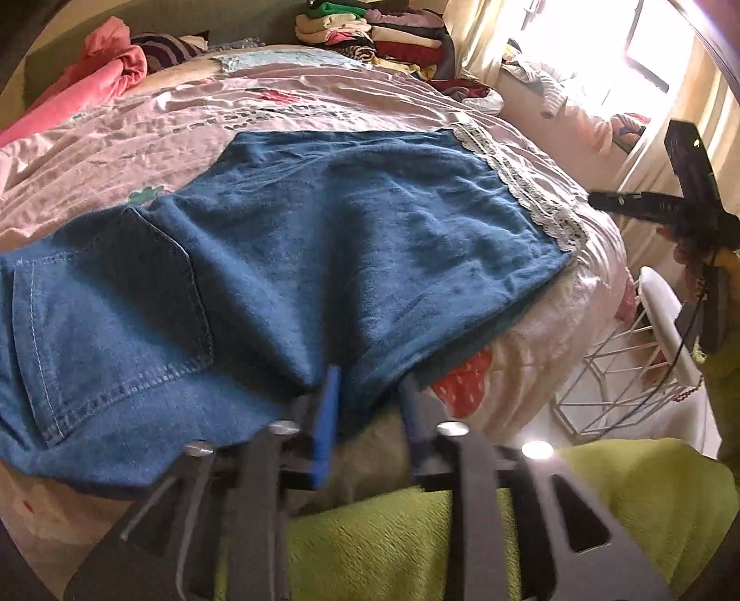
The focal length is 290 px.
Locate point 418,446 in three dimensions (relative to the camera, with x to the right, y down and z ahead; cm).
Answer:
(1.4, 4.0, 7.3)

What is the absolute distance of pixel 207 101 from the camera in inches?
11.09

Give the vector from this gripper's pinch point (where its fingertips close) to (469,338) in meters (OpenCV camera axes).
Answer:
(0.055, -0.017, 0.015)

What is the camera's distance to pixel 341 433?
0.397 ft

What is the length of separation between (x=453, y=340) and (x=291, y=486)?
0.331ft

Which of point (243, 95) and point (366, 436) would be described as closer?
point (366, 436)

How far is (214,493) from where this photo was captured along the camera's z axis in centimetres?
5.7

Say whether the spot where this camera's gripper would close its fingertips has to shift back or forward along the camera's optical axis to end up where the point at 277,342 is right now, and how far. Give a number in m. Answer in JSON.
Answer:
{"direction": "back", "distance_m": 0.020}

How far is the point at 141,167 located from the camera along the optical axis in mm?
179

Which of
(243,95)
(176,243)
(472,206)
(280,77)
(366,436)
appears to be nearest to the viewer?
(176,243)

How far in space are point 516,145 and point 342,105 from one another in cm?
32.5

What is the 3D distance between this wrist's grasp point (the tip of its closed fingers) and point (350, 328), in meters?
0.025

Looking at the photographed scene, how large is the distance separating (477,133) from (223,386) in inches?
13.94

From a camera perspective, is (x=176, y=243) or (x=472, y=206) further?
(x=472, y=206)

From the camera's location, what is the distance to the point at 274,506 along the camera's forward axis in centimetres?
4.9

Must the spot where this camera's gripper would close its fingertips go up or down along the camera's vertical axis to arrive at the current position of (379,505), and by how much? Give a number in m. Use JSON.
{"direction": "down", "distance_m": 0.055}

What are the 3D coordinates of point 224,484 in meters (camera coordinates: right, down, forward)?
(-0.040, 0.050, 0.060)

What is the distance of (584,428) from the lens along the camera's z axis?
667mm

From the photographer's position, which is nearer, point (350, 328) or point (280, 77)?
point (350, 328)

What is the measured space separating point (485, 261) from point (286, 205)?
0.434ft

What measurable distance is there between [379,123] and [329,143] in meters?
0.148

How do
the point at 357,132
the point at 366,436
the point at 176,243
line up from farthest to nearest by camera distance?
the point at 357,132
the point at 366,436
the point at 176,243

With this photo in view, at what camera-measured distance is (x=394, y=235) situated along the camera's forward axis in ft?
0.548

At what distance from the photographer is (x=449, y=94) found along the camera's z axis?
1288mm

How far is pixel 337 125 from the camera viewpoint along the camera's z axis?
27.6 centimetres

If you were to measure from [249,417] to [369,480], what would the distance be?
2.80 inches

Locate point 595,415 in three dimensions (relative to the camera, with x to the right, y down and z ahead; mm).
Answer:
(801, 388, 703)
